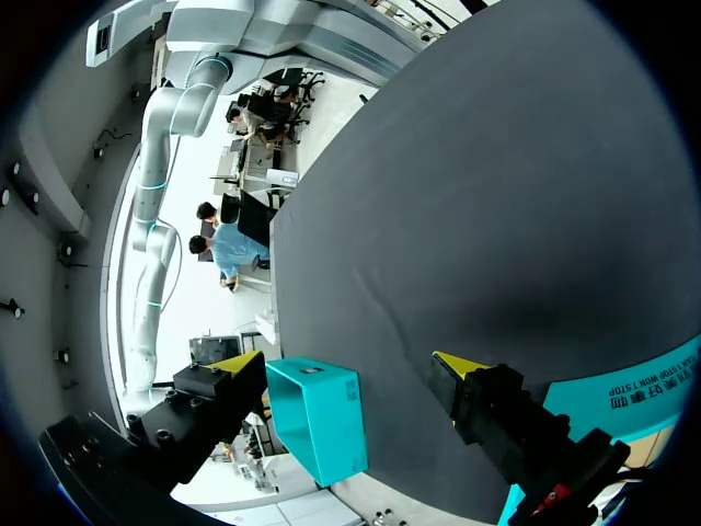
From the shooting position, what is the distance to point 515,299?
9.34 inches

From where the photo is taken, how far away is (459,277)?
31.1 cm

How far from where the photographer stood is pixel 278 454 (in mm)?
2550

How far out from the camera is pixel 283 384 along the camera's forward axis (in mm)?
733

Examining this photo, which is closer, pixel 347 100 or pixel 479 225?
pixel 479 225

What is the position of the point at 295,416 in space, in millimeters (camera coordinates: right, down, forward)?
(-198, 551, 716)

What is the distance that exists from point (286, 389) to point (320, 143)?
8.588 feet

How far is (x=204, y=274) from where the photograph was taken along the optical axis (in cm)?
270.5

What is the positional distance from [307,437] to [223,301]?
8.661 ft

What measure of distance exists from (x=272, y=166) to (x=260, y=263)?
1.975 m

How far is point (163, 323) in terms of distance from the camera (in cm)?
226.8

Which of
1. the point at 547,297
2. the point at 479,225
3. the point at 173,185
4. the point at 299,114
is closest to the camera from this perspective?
the point at 547,297

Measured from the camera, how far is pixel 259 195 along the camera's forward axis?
2276mm

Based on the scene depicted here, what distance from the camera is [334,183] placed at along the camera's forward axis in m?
0.616

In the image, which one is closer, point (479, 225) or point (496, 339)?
point (496, 339)

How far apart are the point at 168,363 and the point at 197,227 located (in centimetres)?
193.9

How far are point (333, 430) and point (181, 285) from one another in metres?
3.033

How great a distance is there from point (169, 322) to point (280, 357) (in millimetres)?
2449

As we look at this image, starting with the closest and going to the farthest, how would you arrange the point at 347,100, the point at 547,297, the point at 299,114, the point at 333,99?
the point at 547,297 < the point at 347,100 < the point at 333,99 < the point at 299,114

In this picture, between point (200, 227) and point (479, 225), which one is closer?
point (479, 225)

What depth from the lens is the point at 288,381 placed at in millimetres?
746

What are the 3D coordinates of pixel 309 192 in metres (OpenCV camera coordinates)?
(-0.135, -0.262, 0.761)

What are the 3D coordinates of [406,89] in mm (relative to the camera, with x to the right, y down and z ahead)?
(127, -391, 382)
